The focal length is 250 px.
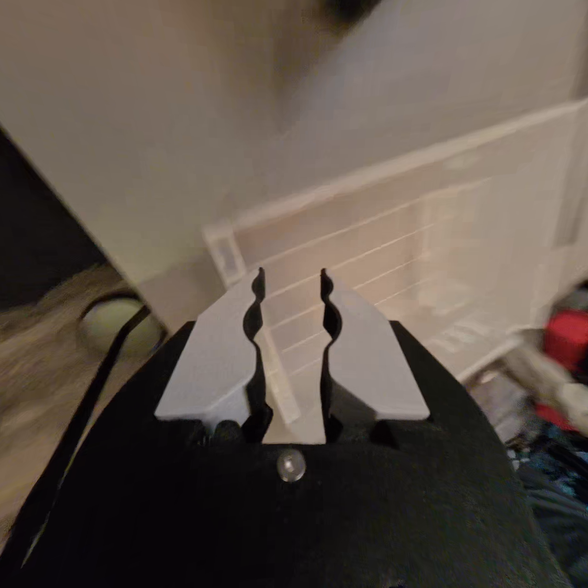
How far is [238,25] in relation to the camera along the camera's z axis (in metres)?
0.172

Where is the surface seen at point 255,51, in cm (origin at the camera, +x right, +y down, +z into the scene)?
(-2.8, -17.7, 18.0)

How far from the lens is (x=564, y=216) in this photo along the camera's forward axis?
40.7cm

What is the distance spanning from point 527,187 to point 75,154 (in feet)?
1.670

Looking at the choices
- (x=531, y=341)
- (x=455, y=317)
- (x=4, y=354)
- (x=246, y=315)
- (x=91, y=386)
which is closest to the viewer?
(x=246, y=315)

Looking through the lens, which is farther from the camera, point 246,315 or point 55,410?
point 55,410

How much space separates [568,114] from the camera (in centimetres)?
32.8

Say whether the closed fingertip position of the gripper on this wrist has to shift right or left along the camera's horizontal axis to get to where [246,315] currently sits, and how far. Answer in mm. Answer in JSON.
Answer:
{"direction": "left", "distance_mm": 19}

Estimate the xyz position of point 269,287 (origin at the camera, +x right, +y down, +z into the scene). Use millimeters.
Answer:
(-25, -6, 248)

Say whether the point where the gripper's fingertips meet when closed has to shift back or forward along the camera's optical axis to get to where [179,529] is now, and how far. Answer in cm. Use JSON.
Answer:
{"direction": "back", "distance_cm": 11.1}

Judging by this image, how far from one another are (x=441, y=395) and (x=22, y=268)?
1.046ft

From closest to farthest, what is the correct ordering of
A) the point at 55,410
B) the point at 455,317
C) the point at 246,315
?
the point at 246,315 < the point at 455,317 < the point at 55,410

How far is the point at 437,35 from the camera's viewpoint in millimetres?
226

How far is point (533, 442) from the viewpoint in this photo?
286.7 cm

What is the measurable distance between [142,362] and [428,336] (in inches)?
37.63

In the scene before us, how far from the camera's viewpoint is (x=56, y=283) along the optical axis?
0.249 m

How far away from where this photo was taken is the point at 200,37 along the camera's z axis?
16.7 centimetres

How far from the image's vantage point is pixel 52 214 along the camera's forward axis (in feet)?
0.658

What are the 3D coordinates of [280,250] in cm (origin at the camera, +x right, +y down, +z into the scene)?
(-1.3, -4.2, 24.0)

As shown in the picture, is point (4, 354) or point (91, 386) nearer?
point (91, 386)

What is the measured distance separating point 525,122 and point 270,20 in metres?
0.328

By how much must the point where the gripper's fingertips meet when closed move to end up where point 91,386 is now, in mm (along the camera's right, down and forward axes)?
(-447, 219, 392)

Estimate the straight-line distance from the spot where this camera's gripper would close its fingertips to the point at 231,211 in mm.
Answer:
97

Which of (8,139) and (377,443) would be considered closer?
(377,443)

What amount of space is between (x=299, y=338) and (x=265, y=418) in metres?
0.103

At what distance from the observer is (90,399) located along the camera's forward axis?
0.515 meters

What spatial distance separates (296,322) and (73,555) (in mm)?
239
